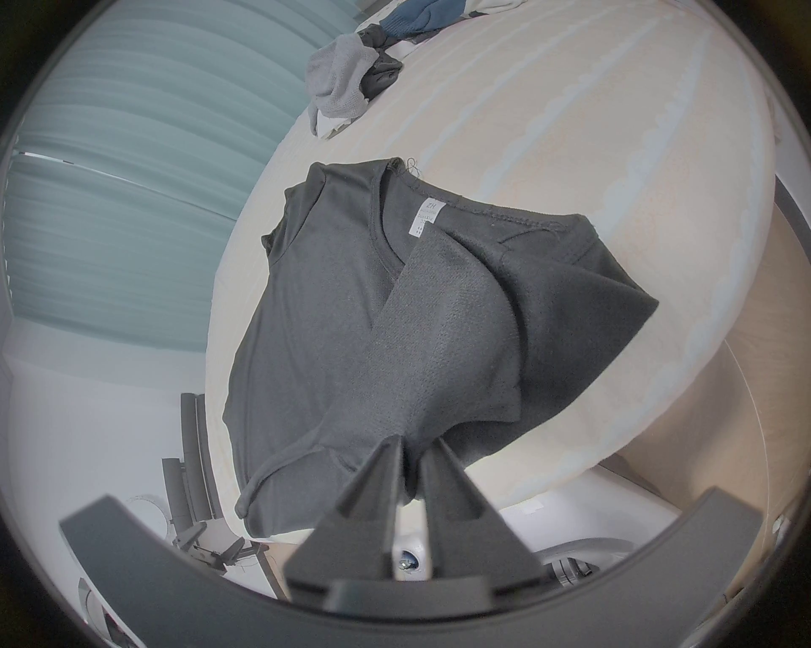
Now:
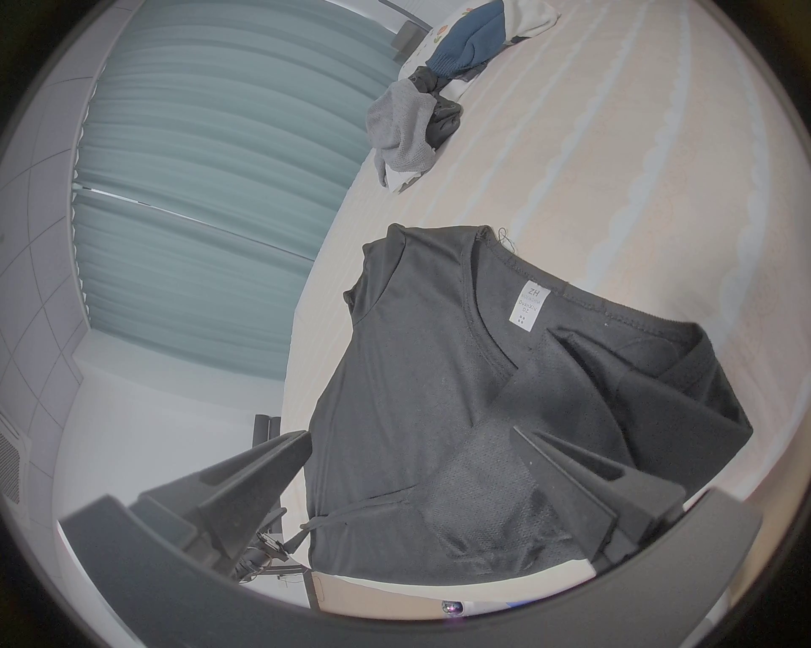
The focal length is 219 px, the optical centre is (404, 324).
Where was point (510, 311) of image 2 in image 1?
[410, 225]
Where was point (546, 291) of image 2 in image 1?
[442, 204]
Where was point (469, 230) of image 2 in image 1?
[382, 162]
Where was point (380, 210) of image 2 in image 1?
[307, 157]
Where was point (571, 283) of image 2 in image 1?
[464, 196]
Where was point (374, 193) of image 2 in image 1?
[304, 142]
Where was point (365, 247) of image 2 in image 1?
[287, 191]
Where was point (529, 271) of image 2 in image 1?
[429, 190]
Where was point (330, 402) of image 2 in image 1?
[248, 352]
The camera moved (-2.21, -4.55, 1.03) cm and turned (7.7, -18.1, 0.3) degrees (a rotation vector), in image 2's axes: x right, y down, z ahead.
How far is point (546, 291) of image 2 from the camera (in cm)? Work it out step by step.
Match in image 1: (442, 204)
Lens distortion: too large to triangulate
Depth by eye ≈ 12.9 cm
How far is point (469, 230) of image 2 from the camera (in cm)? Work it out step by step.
Match in image 1: (382, 162)
Lens distortion: too large to triangulate
Depth by eye ≈ 19.5 cm
